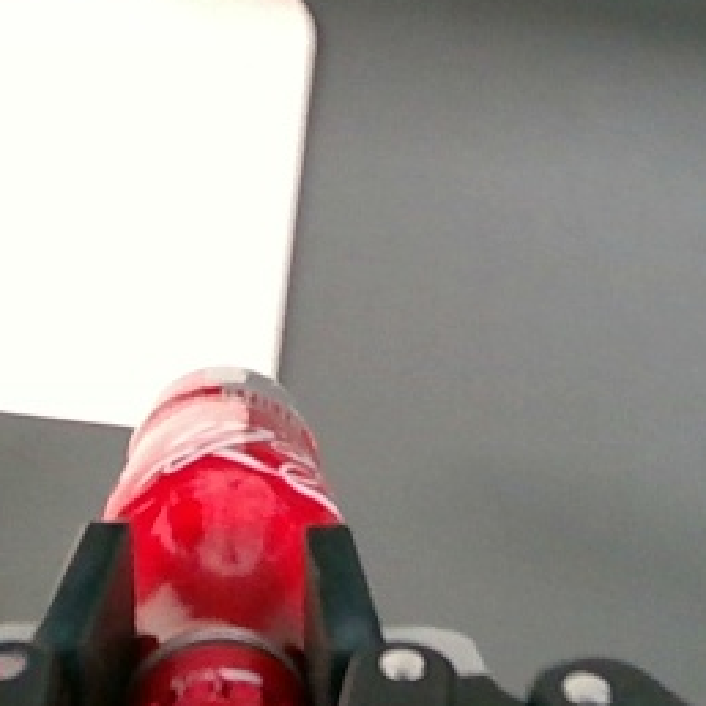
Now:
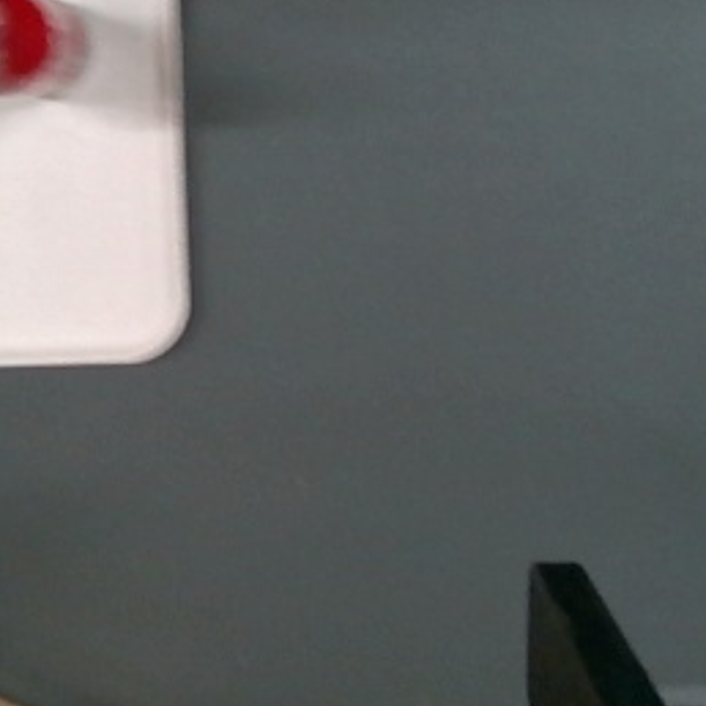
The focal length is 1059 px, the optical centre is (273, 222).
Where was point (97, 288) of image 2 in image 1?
[189, 361]
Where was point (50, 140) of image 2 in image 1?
[169, 218]
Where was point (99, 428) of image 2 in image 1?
hidden
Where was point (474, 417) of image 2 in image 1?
[522, 533]
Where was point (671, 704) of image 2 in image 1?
on the gripper
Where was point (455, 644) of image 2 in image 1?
out of view
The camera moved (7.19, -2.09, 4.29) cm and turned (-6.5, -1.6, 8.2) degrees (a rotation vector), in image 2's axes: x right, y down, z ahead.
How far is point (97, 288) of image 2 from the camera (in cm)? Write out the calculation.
Same point in image 1: (189, 361)
Lens distortion: small
Corrected for the turn = (189, 361) rotated by (6.5, 1.6, -8.2) degrees = (231, 249)
Disparity in x = 231 - 97 = 134 px
Pixels from centre = 231 - 273 = -42 px
Depth = (focal length * move right - pixels from centre * move ahead) / disparity = (1059 * 7.19 - (-42) * 4.29) / 134 = (7614.21 - (-180.18)) / 134 = 7794.39 / 134 = 58.2 cm
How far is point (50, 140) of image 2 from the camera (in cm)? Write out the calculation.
Same point in image 1: (169, 218)
Lens distortion: small
Corrected for the turn = (169, 218) rotated by (6.5, 1.6, -8.2) degrees = (190, 111)
Disparity in x = 190 - 50 = 140 px
Pixels from centre = 190 - 273 = -83 px
Depth = (focal length * move right - pixels from centre * move ahead) / disparity = (1059 * 7.19 - (-83) * 4.29) / 140 = (7614.21 - (-356.07)) / 140 = 7970.28 / 140 = 56.9 cm
